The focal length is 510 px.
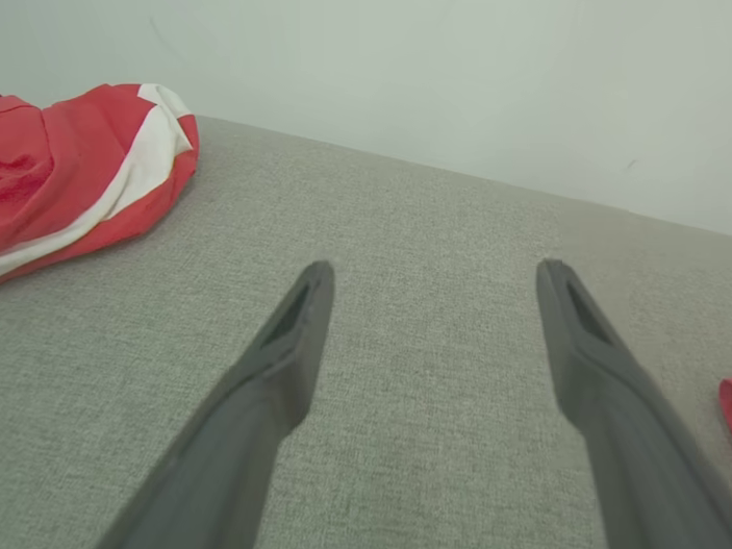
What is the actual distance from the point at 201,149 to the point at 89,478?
271 millimetres

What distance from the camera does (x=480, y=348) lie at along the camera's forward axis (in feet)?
0.811

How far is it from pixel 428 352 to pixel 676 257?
0.254m

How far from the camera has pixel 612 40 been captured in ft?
1.697

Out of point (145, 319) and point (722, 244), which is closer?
point (145, 319)

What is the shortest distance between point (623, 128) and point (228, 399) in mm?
616

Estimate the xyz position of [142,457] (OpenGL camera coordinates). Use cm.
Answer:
(-8.0, -6.6, -19.3)

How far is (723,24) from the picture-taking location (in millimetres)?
489

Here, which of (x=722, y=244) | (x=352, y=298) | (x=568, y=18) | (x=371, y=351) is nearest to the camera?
(x=371, y=351)

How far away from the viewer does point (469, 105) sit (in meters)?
0.580

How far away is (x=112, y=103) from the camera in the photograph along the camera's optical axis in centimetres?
32.3

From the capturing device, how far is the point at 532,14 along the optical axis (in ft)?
1.702

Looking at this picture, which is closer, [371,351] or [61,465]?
[61,465]

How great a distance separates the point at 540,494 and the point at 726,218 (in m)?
0.591

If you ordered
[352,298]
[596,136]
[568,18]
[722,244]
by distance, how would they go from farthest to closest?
[596,136], [568,18], [722,244], [352,298]

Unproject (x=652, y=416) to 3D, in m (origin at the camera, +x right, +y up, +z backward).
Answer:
(0.039, -0.020, -0.065)

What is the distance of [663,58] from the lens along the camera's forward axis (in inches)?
20.37

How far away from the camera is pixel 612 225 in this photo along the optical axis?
400 mm

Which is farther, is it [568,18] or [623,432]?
[568,18]

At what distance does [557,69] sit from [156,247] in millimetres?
471

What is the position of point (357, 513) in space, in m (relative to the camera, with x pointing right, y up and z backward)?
(-0.002, -0.086, -0.183)

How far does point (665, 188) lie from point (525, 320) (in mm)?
455

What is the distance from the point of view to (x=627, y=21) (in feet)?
1.658
